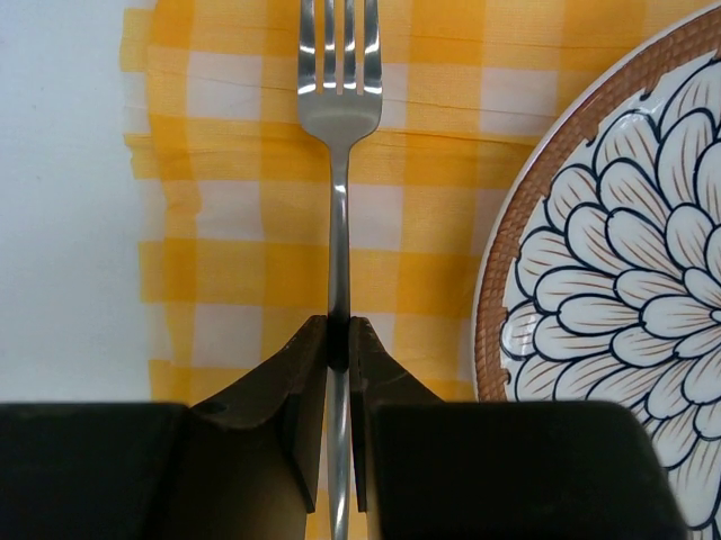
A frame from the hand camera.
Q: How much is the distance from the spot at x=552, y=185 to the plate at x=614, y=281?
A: About 1.9 in apart.
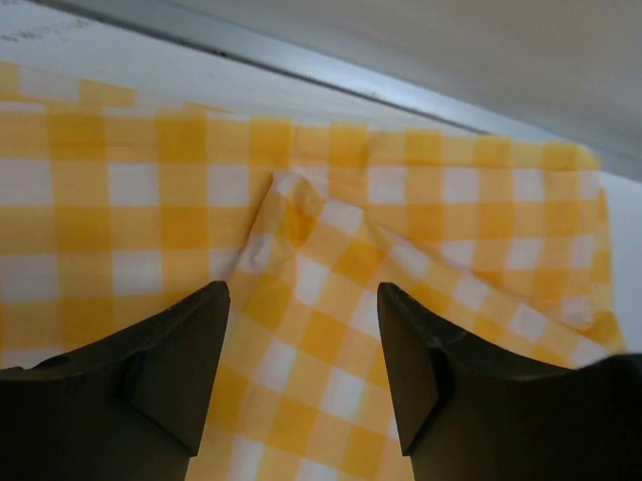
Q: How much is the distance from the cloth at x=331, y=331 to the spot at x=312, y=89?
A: About 6.2 in apart.
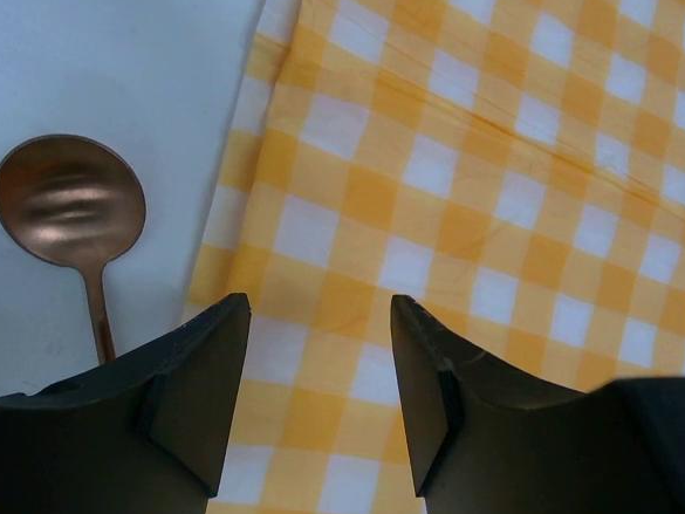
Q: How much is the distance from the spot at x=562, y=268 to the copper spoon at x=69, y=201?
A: About 9.1 in apart.
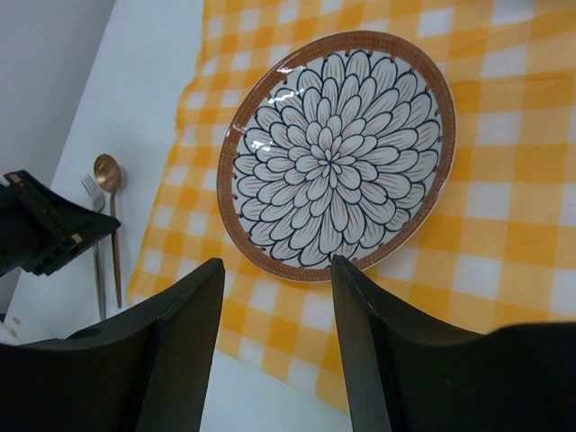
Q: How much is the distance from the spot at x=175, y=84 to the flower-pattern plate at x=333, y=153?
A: About 11.3 in apart.
